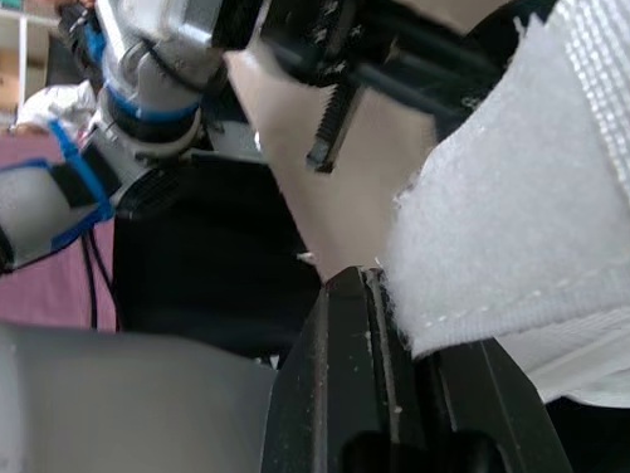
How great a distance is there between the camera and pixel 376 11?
6.85 inches

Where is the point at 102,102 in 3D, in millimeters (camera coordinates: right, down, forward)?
(-128, -81, 302)

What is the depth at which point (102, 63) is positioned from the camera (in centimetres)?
27.9

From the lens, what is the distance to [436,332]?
64 mm

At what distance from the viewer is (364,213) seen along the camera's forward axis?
27.1 centimetres

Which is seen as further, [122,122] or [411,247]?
[122,122]

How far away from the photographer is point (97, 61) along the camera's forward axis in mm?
299

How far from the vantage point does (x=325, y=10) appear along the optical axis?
169mm

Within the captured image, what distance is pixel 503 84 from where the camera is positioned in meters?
0.059

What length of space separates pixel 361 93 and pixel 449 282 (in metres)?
0.158

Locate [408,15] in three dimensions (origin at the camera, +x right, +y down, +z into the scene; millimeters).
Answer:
(34, -80, 175)

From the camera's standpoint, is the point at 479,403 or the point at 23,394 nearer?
the point at 479,403

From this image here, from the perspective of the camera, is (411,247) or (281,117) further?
(281,117)

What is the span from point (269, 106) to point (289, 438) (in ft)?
1.068

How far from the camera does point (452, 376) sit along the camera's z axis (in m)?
0.062

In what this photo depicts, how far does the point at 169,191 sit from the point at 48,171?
0.253 feet

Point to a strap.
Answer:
[504,255]
